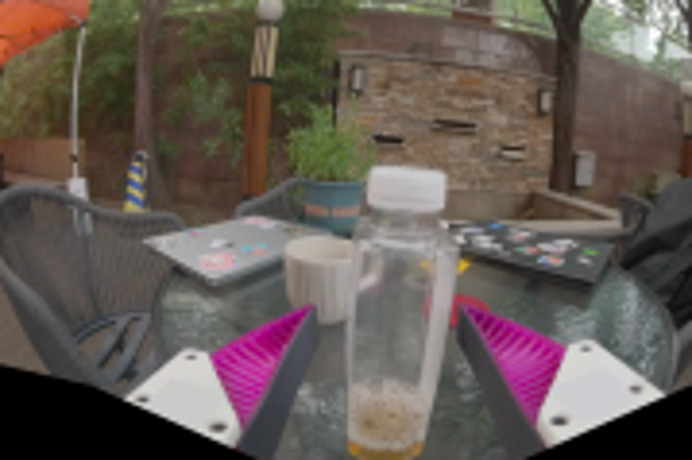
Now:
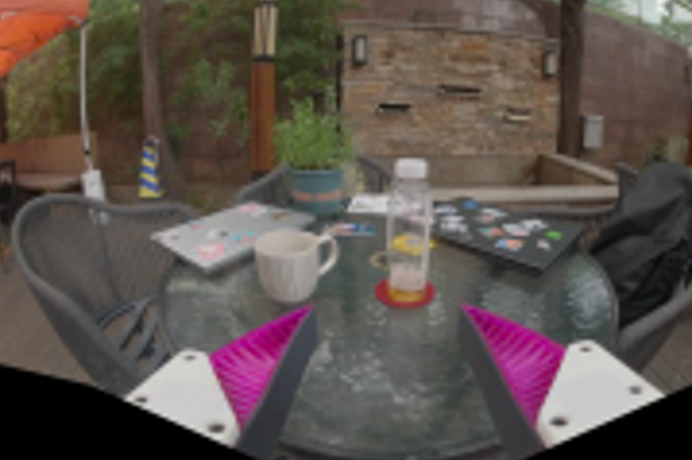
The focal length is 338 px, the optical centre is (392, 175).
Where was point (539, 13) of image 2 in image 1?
[535, 50]
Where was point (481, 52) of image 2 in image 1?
[477, 87]
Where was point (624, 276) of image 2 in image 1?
[655, 291]
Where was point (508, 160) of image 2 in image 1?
[500, 196]
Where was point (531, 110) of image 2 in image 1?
[525, 146]
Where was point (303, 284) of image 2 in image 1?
[344, 296]
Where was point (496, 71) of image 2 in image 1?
[491, 106]
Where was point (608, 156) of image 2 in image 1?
[600, 193]
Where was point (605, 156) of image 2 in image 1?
[596, 193]
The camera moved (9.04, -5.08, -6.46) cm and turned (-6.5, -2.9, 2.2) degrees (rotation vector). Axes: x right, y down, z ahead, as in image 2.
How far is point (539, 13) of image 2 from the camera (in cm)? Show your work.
Match in image 1: (535, 50)
Lens distortion: too large to triangulate
Depth ≈ 336.3 cm
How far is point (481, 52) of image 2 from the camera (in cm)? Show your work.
Match in image 1: (477, 87)
Lens distortion: too large to triangulate
Depth ≈ 335.0 cm
